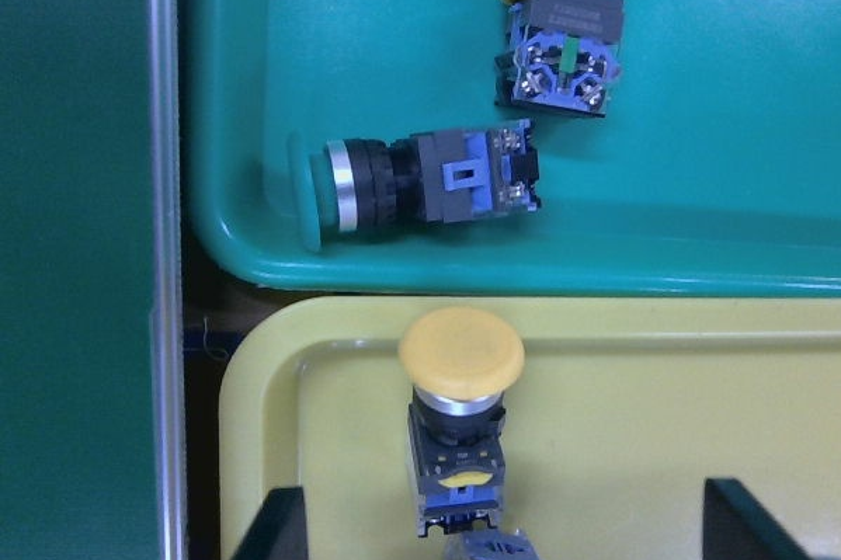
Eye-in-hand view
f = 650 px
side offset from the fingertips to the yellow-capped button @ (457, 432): Left: 1 centimeter.
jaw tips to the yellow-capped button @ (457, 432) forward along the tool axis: 4 centimeters.
